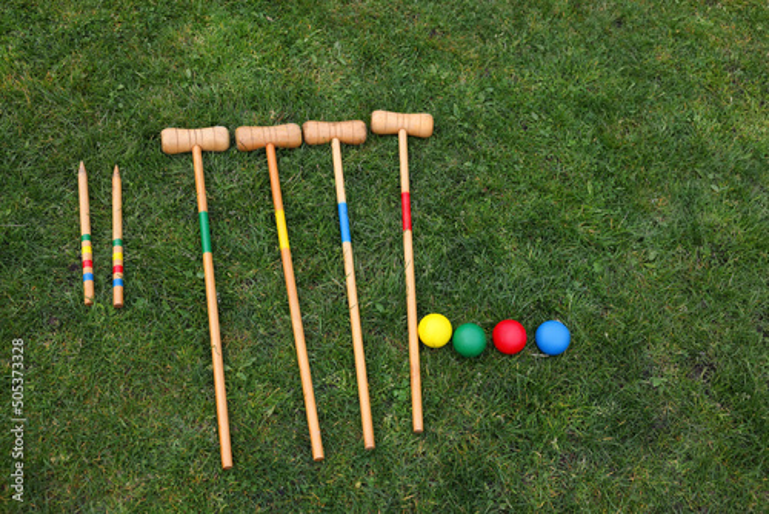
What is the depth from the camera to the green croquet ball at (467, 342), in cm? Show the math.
Opposite edges: (469, 322), (469, 357)
True size parallel to the image plane ≈ 18.8 cm
Size in the image = 357 − 322 = 35 px
Focal length ≈ 570 px
Distance from the camera = focal length × true size ÷ size in the image = 570 × 18.8 ÷ 35 = 306.2 cm
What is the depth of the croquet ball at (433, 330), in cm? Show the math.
Opposite edges: (435, 313), (435, 348)
True size parallel to the image plane ≈ 19.0 cm
Size in the image = 348 − 313 = 35 px
Distance from the camera = focal length × true size ÷ size in the image = 570 × 19.0 ÷ 35 = 309.4 cm
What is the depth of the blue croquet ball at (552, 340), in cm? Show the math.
Opposite edges: (535, 338), (570, 338)
True size parallel to the image plane ≈ 19.6 cm
Size in the image = 570 − 535 = 35 px
Distance from the camera = focal length × true size ÷ size in the image = 570 × 19.6 ÷ 35 = 319.2 cm
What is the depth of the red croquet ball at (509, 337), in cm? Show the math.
Opposite edges: (509, 319), (509, 355)
True size parallel to the image plane ≈ 19.4 cm
Size in the image = 355 − 319 = 36 px
Distance from the camera = focal length × true size ÷ size in the image = 570 × 19.4 ÷ 36 = 307.2 cm
